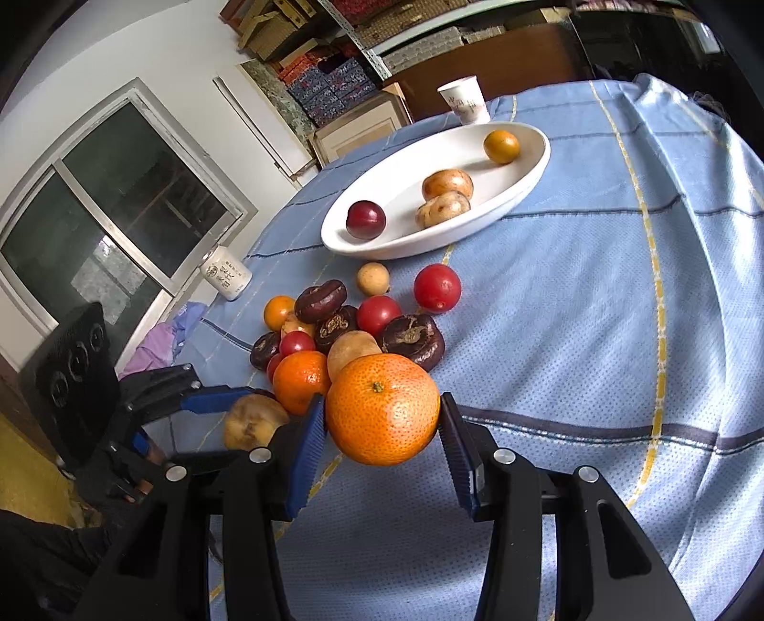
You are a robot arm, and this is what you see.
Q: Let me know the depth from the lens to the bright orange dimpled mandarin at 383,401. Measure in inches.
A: Approximately 4.0 in.
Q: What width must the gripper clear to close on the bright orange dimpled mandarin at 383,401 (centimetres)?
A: Just about 4.3 cm.
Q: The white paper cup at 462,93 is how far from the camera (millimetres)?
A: Roughly 357 mm.
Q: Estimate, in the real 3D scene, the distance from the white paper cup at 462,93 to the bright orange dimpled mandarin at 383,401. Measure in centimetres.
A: roughly 49.5 cm
